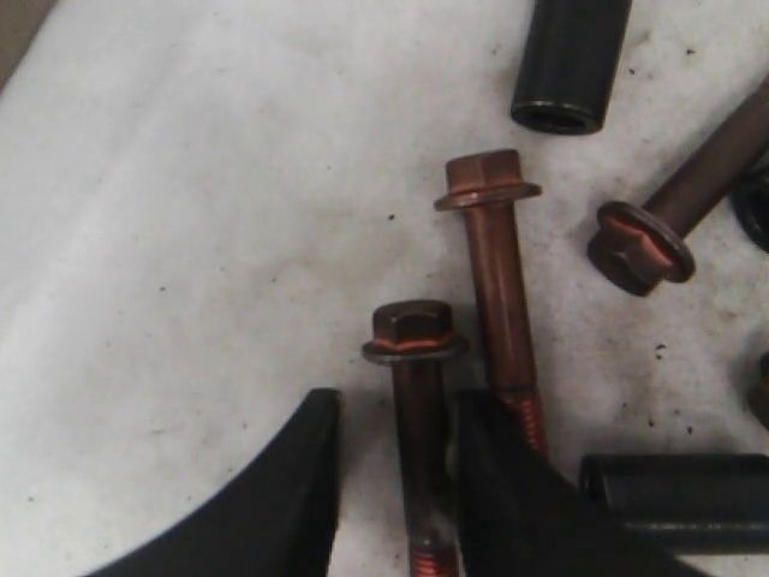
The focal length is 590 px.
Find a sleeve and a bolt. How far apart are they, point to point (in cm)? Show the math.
Sleeve: at (576, 61), depth: about 10.6 cm
Bolt: at (415, 362), depth: about 10.9 cm
Difference across the image: about 6.1 cm
Depth difference = 10.9 - 10.6 = 0.3 cm
Total distance = sqrt(difference across the image^2 + depth difference^2) = sqrt(6.1^2 + 0.3^2) = 6.1 cm
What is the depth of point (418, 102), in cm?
12.1
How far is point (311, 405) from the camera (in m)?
0.104
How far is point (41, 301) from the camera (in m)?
0.125
